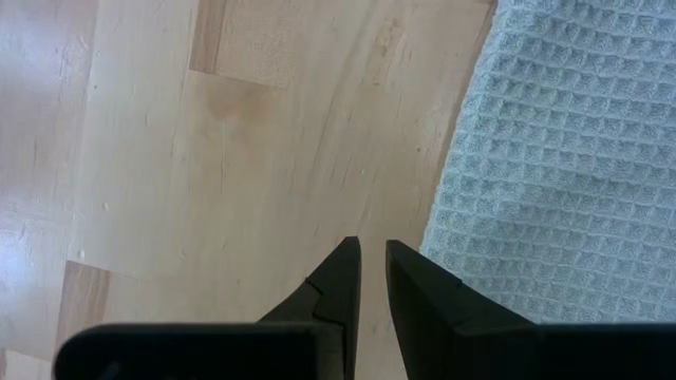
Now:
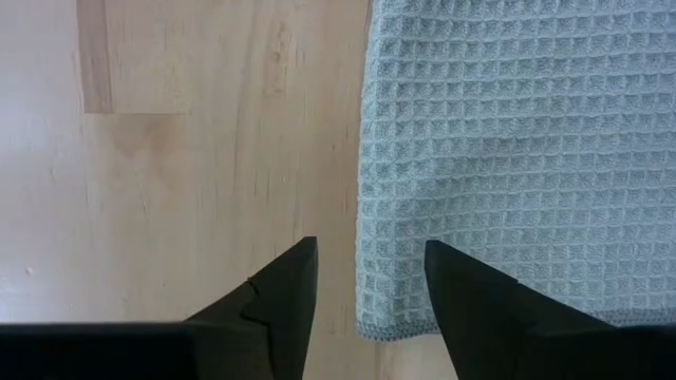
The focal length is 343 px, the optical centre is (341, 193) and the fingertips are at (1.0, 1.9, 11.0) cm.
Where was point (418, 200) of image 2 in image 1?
[498, 220]
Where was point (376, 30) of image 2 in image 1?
[494, 43]
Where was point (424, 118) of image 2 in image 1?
[520, 141]
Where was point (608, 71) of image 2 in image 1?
out of view
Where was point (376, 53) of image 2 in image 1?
[488, 66]
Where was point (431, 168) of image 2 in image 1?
[518, 192]
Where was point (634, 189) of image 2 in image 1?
out of view
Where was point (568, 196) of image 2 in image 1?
[652, 251]
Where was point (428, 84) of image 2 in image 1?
[531, 108]
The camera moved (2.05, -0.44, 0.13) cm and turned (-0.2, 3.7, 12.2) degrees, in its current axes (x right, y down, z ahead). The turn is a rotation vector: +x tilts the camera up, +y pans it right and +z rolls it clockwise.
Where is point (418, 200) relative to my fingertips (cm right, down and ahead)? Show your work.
In image 1: (498, 220)
Lens distortion: small
Without the rotation = (498, 220) rotated by (0.2, -3.7, -12.2) degrees = (474, 188)
Disparity in x = 474 - 418 = 56 px
Pixels from centre = 474 - 341 = 133 px
Depth = (focal length * move right - pixels from centre * move ahead) / disparity = (343 * 2.05 - 133 * 0.13) / 56 = (703.15 - 17.29) / 56 = 685.86 / 56 = 12.2 cm
Right of the camera = (x - centre x) * depth / focal length = (418 - 341) * 12.2 / 343 = 2.7 cm
Down from the camera = (y - centre y) * depth / focal length = (200 - 193) * 12.2 / 343 = 0.2 cm
Offset = (right, down, depth) - fingertips = (2.7, 0.2, 12.2) - (1.0, 1.9, 11.0) = (1.7, -1.7, 1.2) cm
If I closed now, would that point be between the fingertips? no
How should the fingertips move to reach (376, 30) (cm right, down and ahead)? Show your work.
In image 1: (494, 43)
Lens distortion: small
Without the rotation = (494, 43) rotated by (0.2, -3.7, -12.2) degrees = (434, 19)
Disparity in x = 434 - 376 = 58 px
Pixels from centre = 434 - 341 = 93 px
Depth = (focal length * move right - pixels from centre * move ahead) / disparity = (343 * 2.05 - 93 * 0.13) / 58 = (703.15 - 12.09) / 58 = 691.06 / 58 = 11.9 cm
Right of the camera = (x - centre x) * depth / focal length = (376 - 341) * 11.9 / 343 = 1.2 cm
Down from the camera = (y - centre y) * depth / focal length = (30 - 193) * 11.9 / 343 = -5.7 cm
Offset = (right, down, depth) - fingertips = (1.2, -5.7, 11.9) - (1.0, 1.9, 11.0) = (0.2, -7.6, 0.9) cm
If I closed now, would that point be between the fingertips? no
